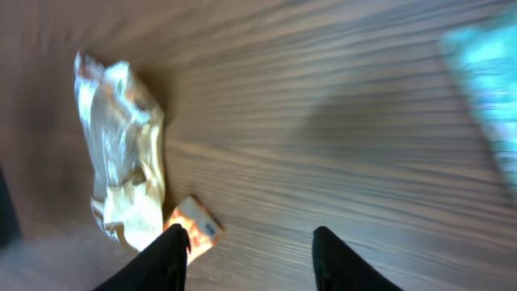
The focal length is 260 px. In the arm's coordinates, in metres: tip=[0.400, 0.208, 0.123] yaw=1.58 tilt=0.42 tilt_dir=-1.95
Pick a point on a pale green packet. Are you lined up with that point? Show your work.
Pale green packet: pixel (480, 47)
Spot straight below the gripper: (318, 148)
Offset right in the image ≈ 0.090 m
Offset up in the image ≈ 0.073 m
Image right, in the arm's axes = (cos(yaw), sin(yaw)) = (cos(1.58), sin(1.58)) = (-0.009, 1.000)
Image up, in the arm's axes = (-sin(yaw), cos(yaw)) = (-1.000, -0.009)
Move = offset right × image right + offset up × image up = 0.090 × (-0.009, 1.000) + 0.073 × (-1.000, -0.009) = (-0.074, 0.089) m
New position = tip + move = (0.400, 0.208) + (-0.074, 0.089) = (0.326, 0.297) m
Length of the move = √((-0.074)² + 0.089²) = 0.116 m
Lined up (within 0.02 m)? 0.116 ≥ 0.02, so no
